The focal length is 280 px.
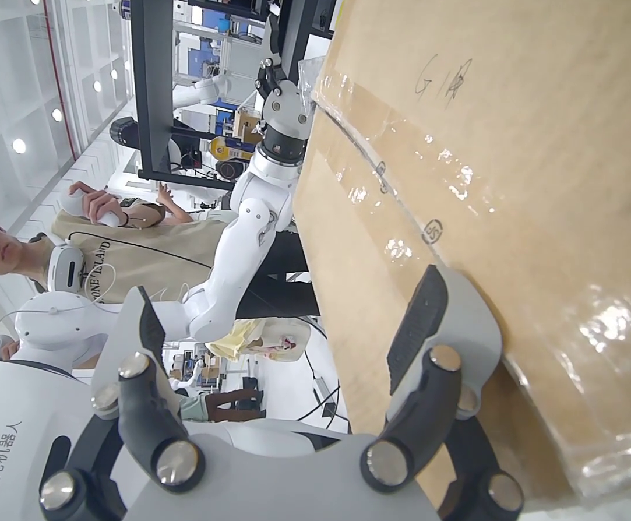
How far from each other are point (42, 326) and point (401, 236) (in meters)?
0.557

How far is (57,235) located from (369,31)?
1066mm

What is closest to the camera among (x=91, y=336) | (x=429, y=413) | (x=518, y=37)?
(x=429, y=413)

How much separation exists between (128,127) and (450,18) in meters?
1.879

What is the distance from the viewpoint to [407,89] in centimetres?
15.3

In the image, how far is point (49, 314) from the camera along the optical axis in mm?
424

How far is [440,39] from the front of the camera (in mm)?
132

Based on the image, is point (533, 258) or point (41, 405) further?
point (41, 405)

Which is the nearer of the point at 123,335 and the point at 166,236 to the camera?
the point at 123,335

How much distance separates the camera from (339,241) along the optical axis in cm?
22.3

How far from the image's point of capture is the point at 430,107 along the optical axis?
0.447ft

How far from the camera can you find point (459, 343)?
0.269 feet

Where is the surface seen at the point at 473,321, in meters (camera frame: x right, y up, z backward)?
(0.047, -0.019, -0.085)

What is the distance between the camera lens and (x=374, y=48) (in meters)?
0.182

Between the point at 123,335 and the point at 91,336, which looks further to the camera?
the point at 91,336

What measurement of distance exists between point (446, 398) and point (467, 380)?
14 millimetres

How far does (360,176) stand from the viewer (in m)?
0.198

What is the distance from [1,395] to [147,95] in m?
0.608

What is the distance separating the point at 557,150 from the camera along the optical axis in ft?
0.255

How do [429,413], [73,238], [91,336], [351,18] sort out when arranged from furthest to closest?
[73,238] > [91,336] > [351,18] > [429,413]

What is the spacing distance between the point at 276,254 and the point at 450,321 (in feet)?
2.932

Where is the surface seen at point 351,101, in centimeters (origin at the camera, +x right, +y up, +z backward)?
(2.7, 11.8, -20.9)

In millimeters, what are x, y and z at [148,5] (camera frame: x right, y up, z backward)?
(-335, 513, -509)
